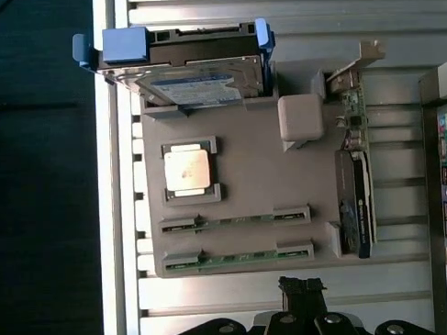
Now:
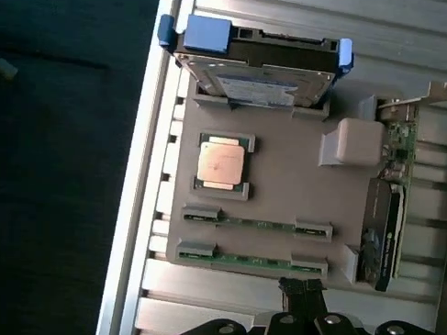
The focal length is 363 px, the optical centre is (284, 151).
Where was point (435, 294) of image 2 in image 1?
[425, 249]
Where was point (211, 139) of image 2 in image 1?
[173, 148]
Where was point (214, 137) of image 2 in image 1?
[175, 146]
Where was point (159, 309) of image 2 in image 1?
[162, 325]
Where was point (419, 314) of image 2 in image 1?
[414, 272]
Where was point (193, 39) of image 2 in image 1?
[111, 53]
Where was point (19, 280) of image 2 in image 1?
[40, 332]
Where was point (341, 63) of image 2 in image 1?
[261, 43]
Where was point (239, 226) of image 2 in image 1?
[218, 227]
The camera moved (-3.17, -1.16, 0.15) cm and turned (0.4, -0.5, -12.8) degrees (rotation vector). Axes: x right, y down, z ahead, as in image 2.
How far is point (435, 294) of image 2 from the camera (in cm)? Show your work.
Match in image 1: (425, 249)
Lens distortion: small
Corrected for the turn = (425, 249) rotated by (-0.4, 0.5, 12.8) degrees = (403, 281)
Shift in x = 403 - 435 = -32 px
Pixels from centre = 403 - 284 = 119 px
Depth = (focal length × move right - pixels from centre × move ahead) / shift = (363 × (-3.17) - 119 × 0.15) / (-32) = (-1150.71 - 17.85) / (-32) = -1168.56 / (-32) = 36.5 cm
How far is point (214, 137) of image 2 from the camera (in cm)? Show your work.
Match in image 1: (175, 146)
Lens distortion: small
Corrected for the turn = (175, 146) rotated by (-0.4, 0.5, 12.8) degrees = (182, 125)
Shift in x = 182 - 214 = -32 px
Pixels from centre = 182 - 284 = -102 px
Depth = (focal length × move right - pixels from centre × move ahead) / shift = (363 × (-3.17) - (-102) × 0.15) / (-32) = (-1150.71 - (-15.3)) / (-32) = -1135.41 / (-32) = 35.5 cm
